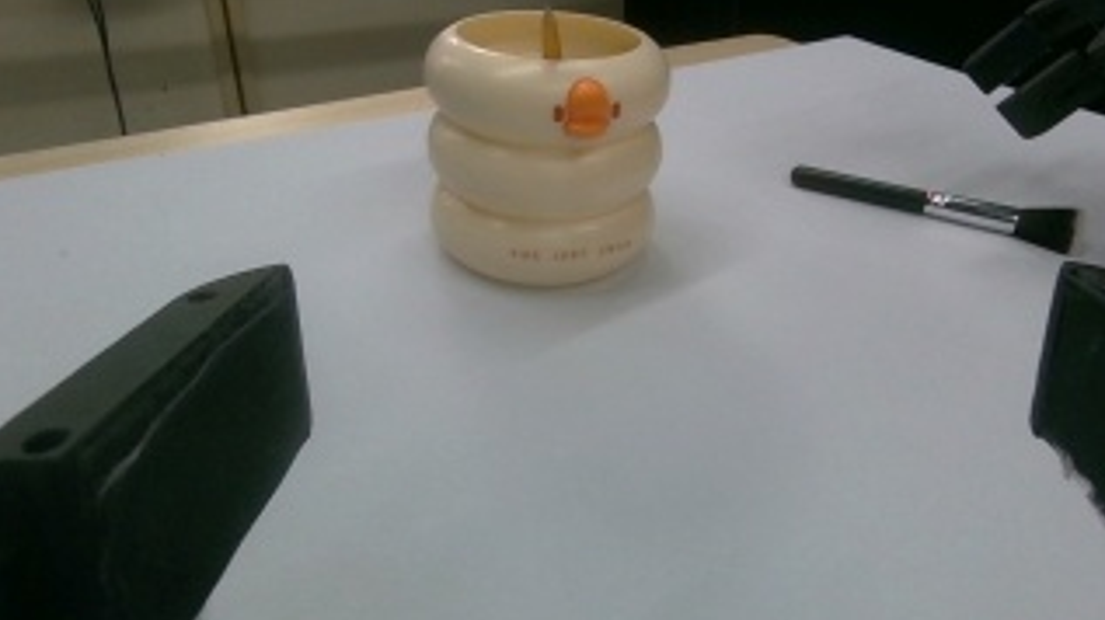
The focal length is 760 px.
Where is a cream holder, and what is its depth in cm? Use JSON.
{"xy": [545, 134], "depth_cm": 28.4}
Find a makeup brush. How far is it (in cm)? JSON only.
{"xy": [1040, 228], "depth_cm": 38.5}
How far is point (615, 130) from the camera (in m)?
0.293
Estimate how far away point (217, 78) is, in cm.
142.3
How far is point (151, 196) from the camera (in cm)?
37.6
